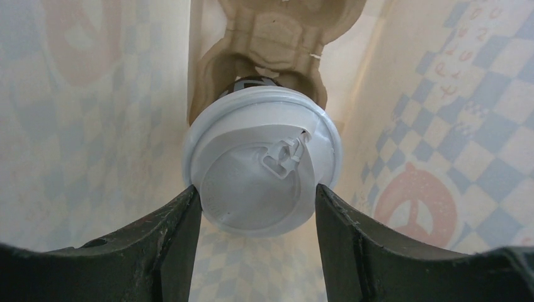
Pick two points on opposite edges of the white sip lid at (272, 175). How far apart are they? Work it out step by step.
Physical size ≈ 8.0 cm
Edge pixels: (224, 96), (302, 223)
Size in pixels = √((302 − 224)² + (223 − 96)²) = 149 px
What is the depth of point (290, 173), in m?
0.138
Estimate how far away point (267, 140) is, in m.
0.128
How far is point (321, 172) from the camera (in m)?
0.142
